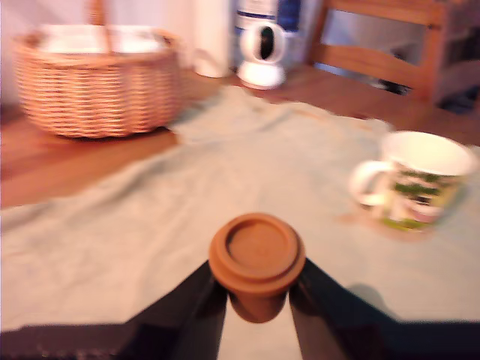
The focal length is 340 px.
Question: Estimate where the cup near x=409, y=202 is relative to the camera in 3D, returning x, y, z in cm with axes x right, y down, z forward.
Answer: (16.4, 1.9, 33.3)

